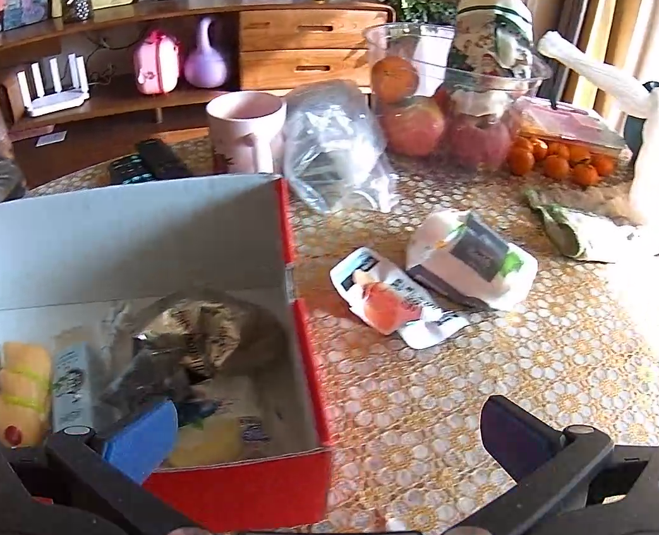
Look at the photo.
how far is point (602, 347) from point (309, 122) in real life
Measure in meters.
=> 0.352 meters
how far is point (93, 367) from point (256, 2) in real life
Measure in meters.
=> 1.496 meters
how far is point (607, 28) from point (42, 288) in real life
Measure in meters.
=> 1.807 meters
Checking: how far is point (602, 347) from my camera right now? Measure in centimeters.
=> 36.9 centimeters
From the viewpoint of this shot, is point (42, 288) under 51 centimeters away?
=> Yes
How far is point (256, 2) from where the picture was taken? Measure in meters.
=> 1.416 meters
